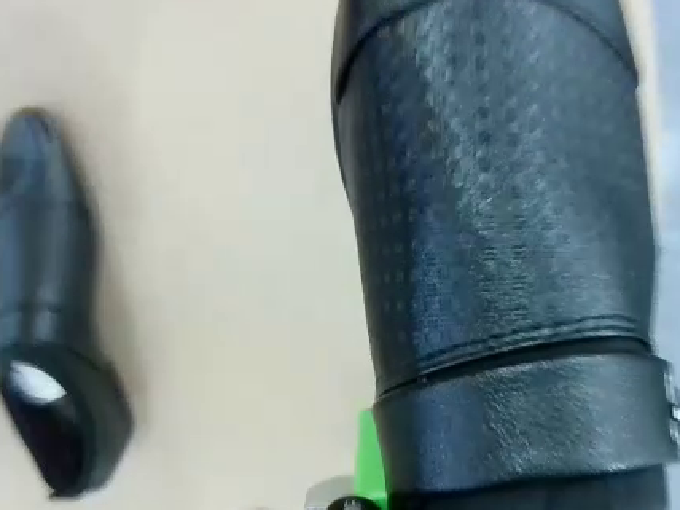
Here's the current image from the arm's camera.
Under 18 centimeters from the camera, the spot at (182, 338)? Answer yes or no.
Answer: No.
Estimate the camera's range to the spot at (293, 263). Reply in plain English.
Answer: Estimated at 40.2 centimeters.
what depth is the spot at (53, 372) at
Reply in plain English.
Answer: I'd estimate 32.2 centimeters.
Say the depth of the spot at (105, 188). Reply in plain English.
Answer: The depth is 39.1 centimeters.
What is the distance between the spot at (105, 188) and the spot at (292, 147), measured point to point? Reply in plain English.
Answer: Roughly 13.7 centimeters.
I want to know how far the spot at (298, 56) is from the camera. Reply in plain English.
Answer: 37.2 centimeters, roughly.
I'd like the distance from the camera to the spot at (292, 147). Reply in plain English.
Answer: The camera is 38.5 centimeters from the spot at (292, 147).
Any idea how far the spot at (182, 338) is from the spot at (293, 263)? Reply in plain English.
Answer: Estimated: 10.1 centimeters.
